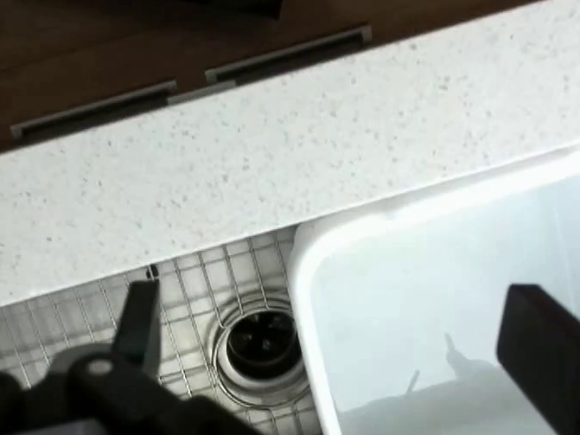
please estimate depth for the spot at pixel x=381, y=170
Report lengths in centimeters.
44 cm
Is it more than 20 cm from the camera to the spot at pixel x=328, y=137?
Yes
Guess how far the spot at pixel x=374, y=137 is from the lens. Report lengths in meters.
0.43 m
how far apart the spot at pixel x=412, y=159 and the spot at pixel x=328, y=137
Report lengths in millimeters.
60 mm
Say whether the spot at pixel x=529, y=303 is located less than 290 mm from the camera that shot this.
Yes
